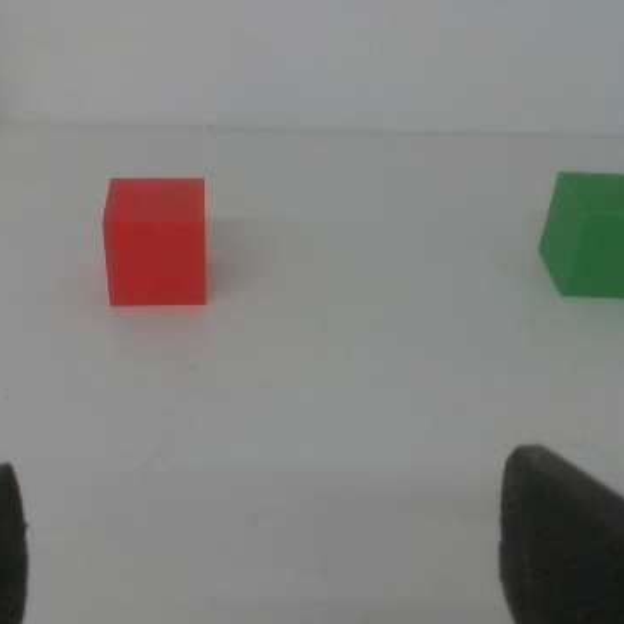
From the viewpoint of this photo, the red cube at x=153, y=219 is 38.5 centimetres away.
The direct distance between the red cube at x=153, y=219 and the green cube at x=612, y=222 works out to 23.0 centimetres.
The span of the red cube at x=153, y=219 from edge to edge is 4.8 centimetres.
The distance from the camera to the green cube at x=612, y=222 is 39.6 centimetres.
